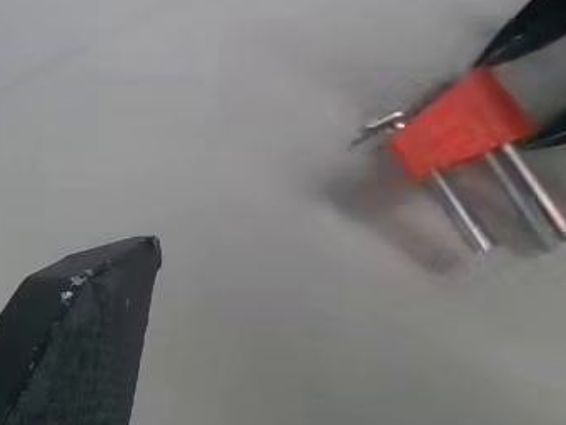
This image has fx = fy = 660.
I'd like the distance from the camera to the surface at (483, 89). -> Its depth is about 8.3 inches.
Can you tell how far the surface at (488, 110) is from the camera? -> 8.2 inches, roughly.
distance from camera to the surface at (496, 175)? -> Approximately 8.6 inches.
Estimate the camera's range to the surface at (340, 165). -> It's 9.0 inches away.
Need depth of the surface at (102, 414) from the camera. -> 3.1 inches.
Estimate depth: the surface at (114, 404). -> I'd estimate 3.3 inches.
